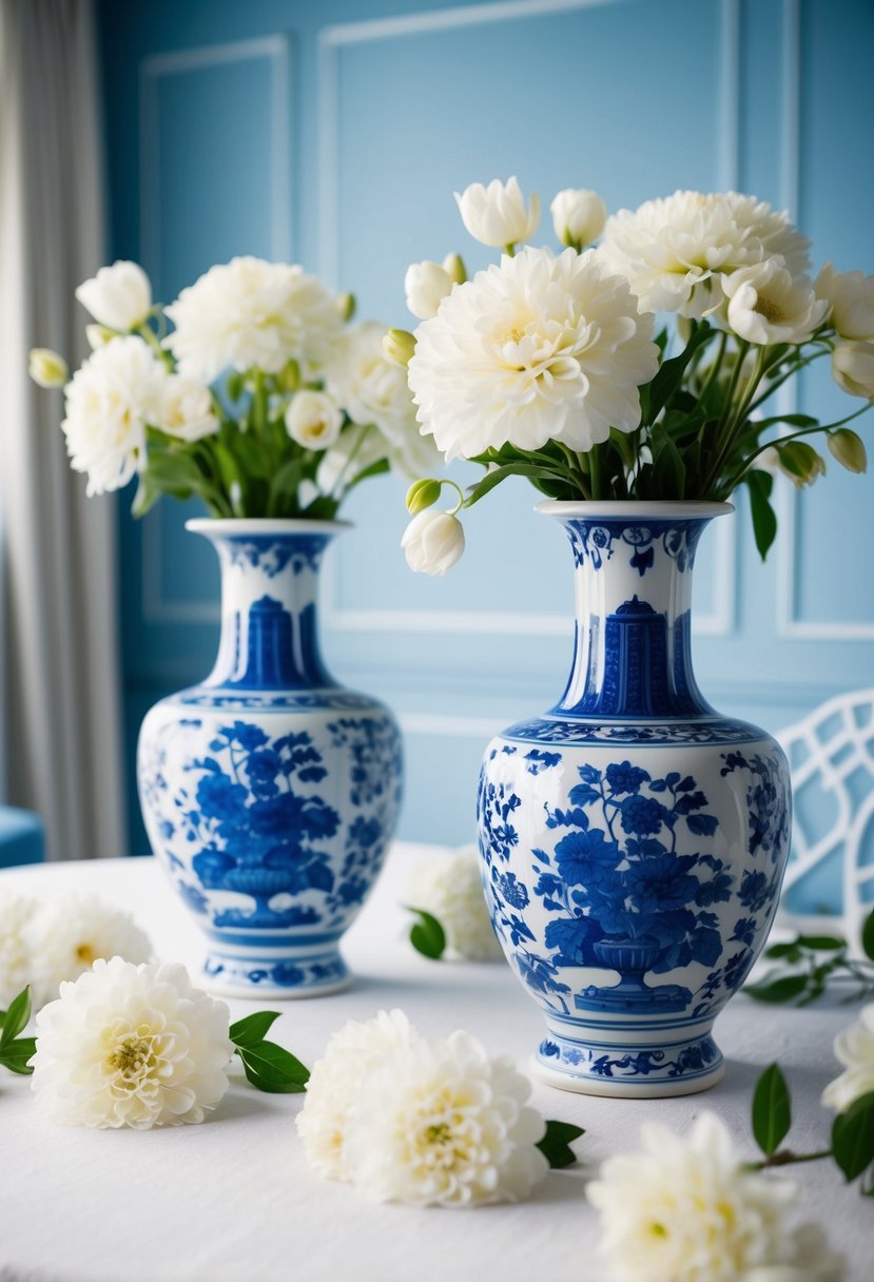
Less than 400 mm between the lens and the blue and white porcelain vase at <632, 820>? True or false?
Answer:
false
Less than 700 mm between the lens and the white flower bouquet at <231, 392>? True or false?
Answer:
false
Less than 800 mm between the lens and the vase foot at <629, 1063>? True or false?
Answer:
false
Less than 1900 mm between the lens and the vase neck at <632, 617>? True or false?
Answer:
true
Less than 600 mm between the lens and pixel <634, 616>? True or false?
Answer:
false
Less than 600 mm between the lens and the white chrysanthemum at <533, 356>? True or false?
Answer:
false
